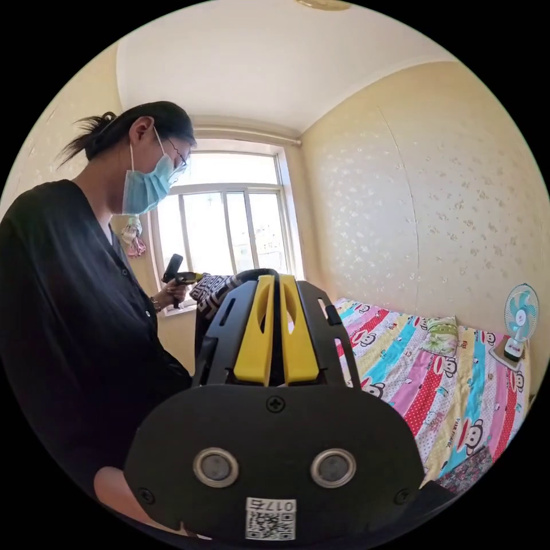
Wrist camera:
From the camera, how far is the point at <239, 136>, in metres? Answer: 1.594 m
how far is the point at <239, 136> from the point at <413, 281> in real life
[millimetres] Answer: 2597 mm
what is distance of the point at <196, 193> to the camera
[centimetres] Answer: 172.0 cm
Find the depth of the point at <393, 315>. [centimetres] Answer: 124.4 cm
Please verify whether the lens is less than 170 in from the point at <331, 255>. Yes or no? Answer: Yes
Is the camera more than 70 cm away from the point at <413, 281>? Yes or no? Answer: Yes
